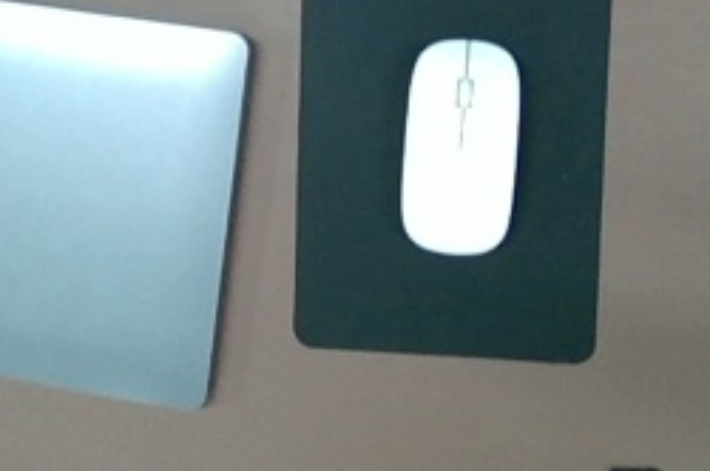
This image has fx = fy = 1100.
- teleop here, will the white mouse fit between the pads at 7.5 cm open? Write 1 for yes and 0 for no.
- 1
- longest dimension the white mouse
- I'd guess 11.4 cm.
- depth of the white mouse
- Roughly 57.8 cm.
